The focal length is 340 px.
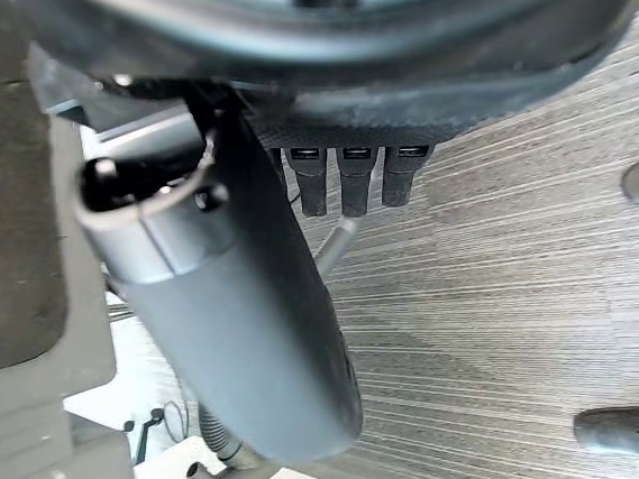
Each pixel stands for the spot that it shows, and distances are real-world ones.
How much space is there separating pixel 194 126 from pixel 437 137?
0.198ft

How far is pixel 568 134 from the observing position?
1.663 ft

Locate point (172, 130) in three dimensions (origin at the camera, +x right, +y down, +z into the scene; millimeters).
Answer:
(-22, -16, 53)

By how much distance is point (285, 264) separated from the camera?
6.3 centimetres

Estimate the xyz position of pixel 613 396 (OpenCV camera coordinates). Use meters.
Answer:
(0.439, 0.235, 0.486)

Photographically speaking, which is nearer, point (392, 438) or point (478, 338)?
point (478, 338)

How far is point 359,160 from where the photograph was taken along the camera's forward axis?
128 millimetres

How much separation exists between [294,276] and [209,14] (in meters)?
0.04

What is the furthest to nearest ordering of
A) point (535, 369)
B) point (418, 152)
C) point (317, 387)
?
point (535, 369) → point (418, 152) → point (317, 387)

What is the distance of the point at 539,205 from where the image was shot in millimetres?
535

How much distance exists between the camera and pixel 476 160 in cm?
59.2

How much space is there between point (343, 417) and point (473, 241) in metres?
0.59

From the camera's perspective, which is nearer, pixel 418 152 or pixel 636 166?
pixel 418 152

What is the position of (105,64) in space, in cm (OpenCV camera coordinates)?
(-3.0, -2.5, 4.9)

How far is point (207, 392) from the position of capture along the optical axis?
0.06m

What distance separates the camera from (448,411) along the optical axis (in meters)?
0.64

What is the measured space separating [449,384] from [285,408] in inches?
26.39

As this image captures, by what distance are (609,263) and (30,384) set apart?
0.65 metres

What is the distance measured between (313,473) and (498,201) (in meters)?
0.79

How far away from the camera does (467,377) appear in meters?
0.62

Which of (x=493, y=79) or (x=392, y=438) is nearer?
(x=493, y=79)

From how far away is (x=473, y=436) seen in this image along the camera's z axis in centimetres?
61.5

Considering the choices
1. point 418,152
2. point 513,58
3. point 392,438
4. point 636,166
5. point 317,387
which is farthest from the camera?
point 392,438
